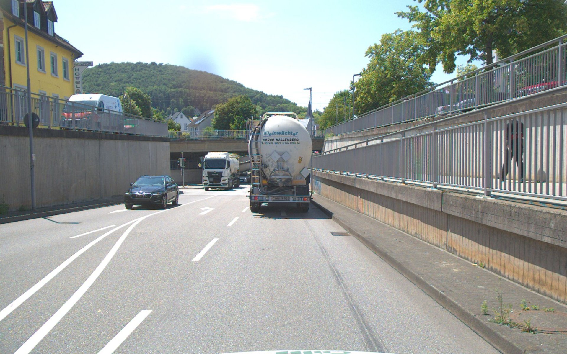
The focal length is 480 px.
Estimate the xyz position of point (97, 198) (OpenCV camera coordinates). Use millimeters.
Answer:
(-10019, 1210, 25120)

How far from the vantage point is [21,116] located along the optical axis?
1775 cm

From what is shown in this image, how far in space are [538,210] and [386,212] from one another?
830 cm

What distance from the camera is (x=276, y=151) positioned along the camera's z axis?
17.8m

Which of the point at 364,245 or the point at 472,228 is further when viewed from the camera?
the point at 364,245

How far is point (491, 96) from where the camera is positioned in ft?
49.6

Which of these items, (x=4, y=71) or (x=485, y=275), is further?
(x=4, y=71)

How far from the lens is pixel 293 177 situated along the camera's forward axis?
1826cm

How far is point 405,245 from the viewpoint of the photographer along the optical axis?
9.49m

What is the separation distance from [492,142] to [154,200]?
17.2 metres

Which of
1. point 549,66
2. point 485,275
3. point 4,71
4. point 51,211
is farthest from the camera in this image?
point 4,71

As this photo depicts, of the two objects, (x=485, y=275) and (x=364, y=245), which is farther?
(x=364, y=245)

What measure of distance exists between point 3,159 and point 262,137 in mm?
9067

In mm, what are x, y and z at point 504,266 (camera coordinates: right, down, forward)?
(2991, 1219, 6579)

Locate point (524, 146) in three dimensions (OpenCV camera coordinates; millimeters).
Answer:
(3088, -346, 6221)

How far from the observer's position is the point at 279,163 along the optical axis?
1782 cm

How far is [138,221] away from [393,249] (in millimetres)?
9440

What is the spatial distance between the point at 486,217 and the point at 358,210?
11.6m

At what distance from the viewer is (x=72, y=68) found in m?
42.4

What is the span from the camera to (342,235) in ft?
41.3

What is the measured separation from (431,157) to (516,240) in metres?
3.89

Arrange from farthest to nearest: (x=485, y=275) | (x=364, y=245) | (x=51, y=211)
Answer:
(x=51, y=211) > (x=364, y=245) > (x=485, y=275)

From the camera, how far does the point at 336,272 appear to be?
25.1 feet
